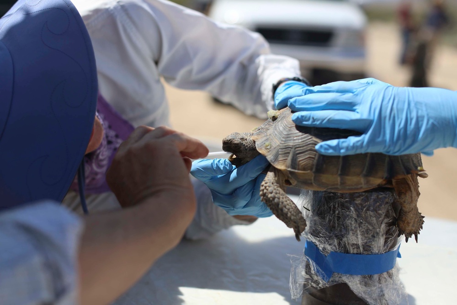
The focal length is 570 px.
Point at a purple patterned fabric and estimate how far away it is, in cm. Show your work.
Position in the image: (105, 148)
Edge pixels: (90, 193), (114, 109)
Size in pixels = √((114 - 90)² + (193 - 109)²) = 87 px
Physical size ≈ 13.2 cm
Depth = focal length × physical size / size in pixels = 570 × 13.2 / 87 = 86.5 cm
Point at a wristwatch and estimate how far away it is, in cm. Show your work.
Position in the image: (287, 80)
Edge pixels: (273, 85), (307, 79)
Size in pixels = √((307 - 273)² + (85 - 79)²) = 35 px
Physical size ≈ 5.3 cm
Depth = focal length × physical size / size in pixels = 570 × 5.3 / 35 = 86.3 cm
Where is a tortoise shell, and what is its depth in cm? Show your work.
Position in the image: (326, 168)
Edge pixels: (252, 137), (424, 176)
Size in pixels = √((424 - 252)² + (176 - 137)²) = 176 px
Physical size ≈ 19.5 cm
Depth = focal length × physical size / size in pixels = 570 × 19.5 / 176 = 63.2 cm
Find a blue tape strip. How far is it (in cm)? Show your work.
Position in the image: (351, 261)
Edge pixels: (305, 255), (395, 263)
Size in pixels = √((395 - 305)² + (263 - 255)²) = 90 px
Physical size ≈ 10.3 cm
Depth = focal length × physical size / size in pixels = 570 × 10.3 / 90 = 65.2 cm
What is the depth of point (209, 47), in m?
0.940
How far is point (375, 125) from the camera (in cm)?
59.8
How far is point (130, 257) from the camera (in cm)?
50.6
